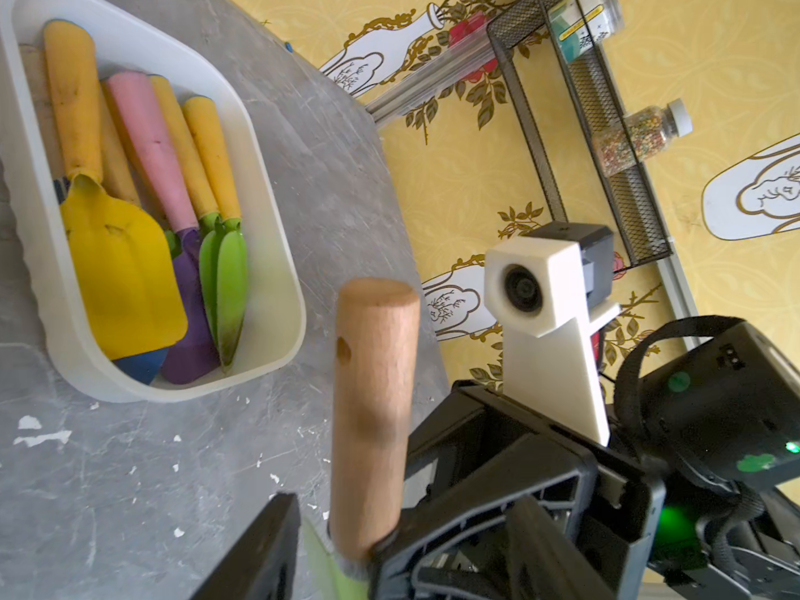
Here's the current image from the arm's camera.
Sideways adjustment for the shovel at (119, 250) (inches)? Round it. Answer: left by 6 in
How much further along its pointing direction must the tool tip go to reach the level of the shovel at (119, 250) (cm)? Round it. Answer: 14 cm
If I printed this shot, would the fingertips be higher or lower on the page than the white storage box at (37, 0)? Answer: lower
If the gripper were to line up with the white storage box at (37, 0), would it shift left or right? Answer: left
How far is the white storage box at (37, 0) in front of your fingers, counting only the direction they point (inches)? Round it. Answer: 8 in
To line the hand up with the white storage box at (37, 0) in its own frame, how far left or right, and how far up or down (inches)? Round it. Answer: left by 8 in, then up by 5 in
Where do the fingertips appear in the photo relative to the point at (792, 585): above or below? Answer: above
